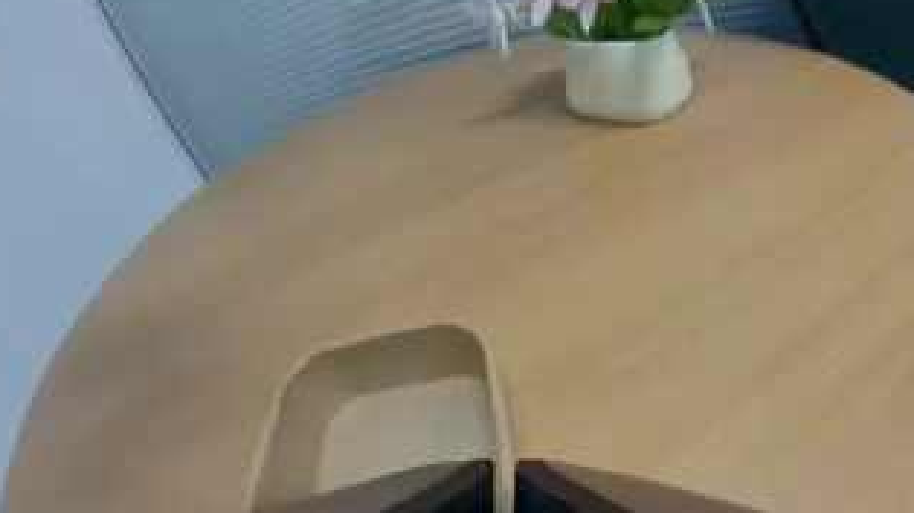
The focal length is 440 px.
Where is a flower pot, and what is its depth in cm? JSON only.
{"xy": [613, 76], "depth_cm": 36.0}
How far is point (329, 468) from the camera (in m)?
0.19
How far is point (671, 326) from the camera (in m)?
0.23
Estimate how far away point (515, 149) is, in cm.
40.1
